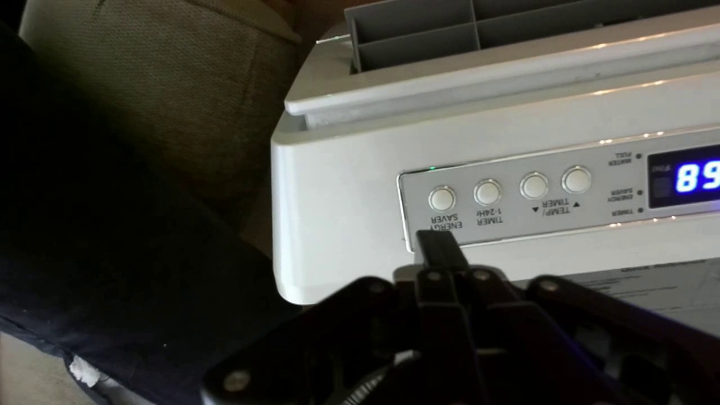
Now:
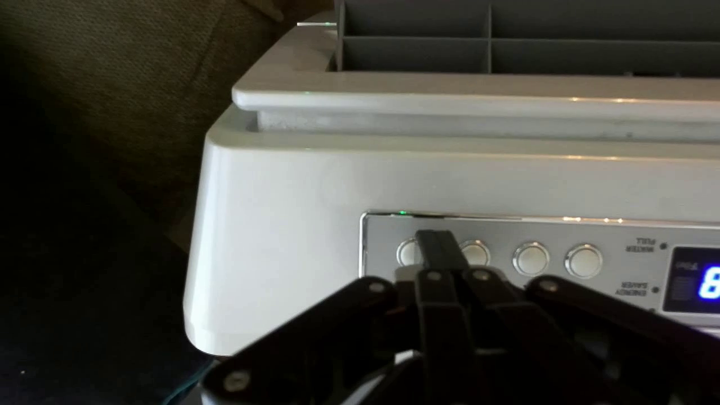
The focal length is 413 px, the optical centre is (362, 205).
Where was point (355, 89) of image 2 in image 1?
[375, 83]
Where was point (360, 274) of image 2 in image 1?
[404, 224]
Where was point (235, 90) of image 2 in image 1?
[286, 101]
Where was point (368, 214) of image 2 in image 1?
[401, 174]
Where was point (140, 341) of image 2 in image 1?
[241, 315]
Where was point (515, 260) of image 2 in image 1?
[521, 189]
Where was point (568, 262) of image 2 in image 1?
[564, 183]
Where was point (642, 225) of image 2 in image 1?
[617, 143]
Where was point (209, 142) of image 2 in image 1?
[274, 143]
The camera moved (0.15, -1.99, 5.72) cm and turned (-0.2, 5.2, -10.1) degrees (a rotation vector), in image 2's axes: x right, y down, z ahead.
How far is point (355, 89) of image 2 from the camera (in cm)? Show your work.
In image 1: (375, 83)
Lens distortion: small
With the camera's turn undone = (375, 83) rotated by (0.2, -5.2, 10.1) degrees = (359, 82)
Disparity in y = 82 - 89 = -7 px, too small to triangulate
Estimated depth ≈ 18.3 cm
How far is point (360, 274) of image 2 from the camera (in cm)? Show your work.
In image 1: (404, 224)
Lens distortion: small
With the camera's turn undone = (404, 224) rotated by (0.2, -5.2, 10.1) degrees = (363, 226)
Disparity in y = 226 - 274 = -48 px
Pixels from centre = 226 - 205 = 21 px
Depth = (focal length · move down - pixels from centre · move ahead) / disparity = (413 · (-1.99) - 21 · 5.72) / (-48) = (-821.87 - 120.12) / (-48) = -941.99 / (-48) = 19.6 cm
